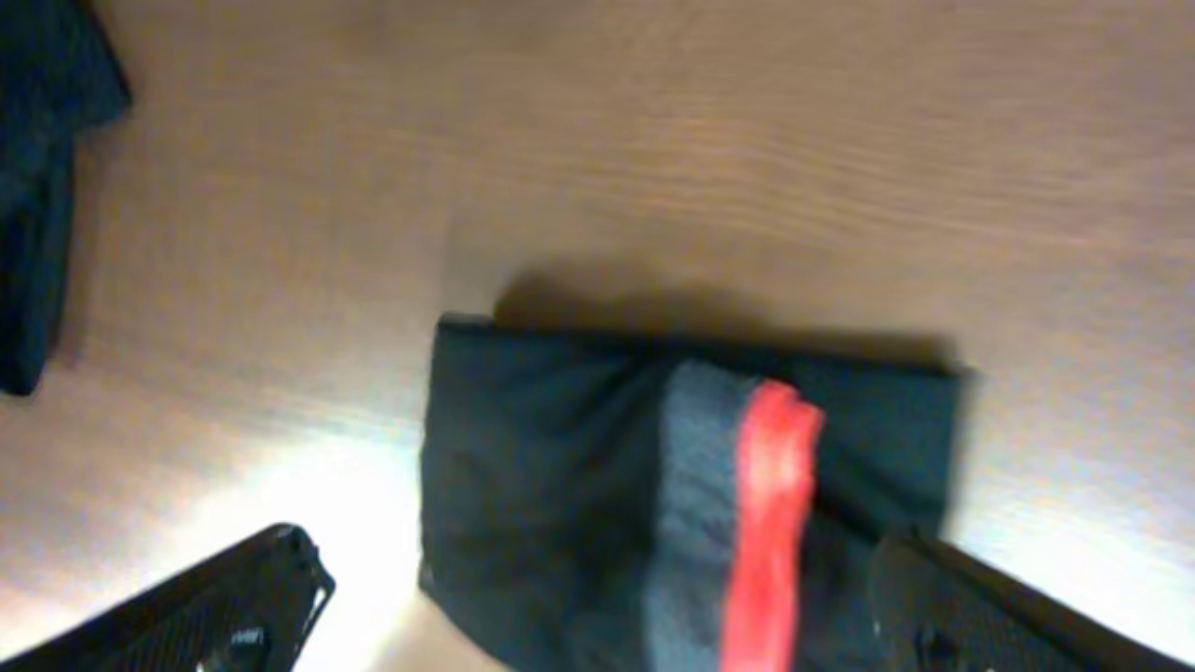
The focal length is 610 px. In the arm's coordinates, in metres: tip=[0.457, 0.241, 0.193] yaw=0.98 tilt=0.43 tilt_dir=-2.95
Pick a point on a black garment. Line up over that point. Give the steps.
Black garment: at (542, 445)
Where the gripper would land: (717, 371)
Gap right in the picture ≈ -0.077 m
Gap up in the picture ≈ -0.038 m
Picture right, in the arm's axes = (cos(yaw), sin(yaw)) = (cos(0.98), sin(0.98)) = (0.557, 0.830)
Picture up, in the arm's axes = (-sin(yaw), cos(yaw)) = (-0.830, 0.557)
Move = gap right × picture right + gap up × picture up = -0.077 × (0.557, 0.830) + (-0.038) × (-0.830, 0.557) = (-0.011, -0.085) m
New position = tip + move = (0.457, 0.241) + (-0.011, -0.085) = (0.446, 0.156) m
Length of the move = √((-0.011)² + (-0.085)²) = 0.086 m
Already lined up (within 0.02 m)? 0.086 ≥ 0.02, so no
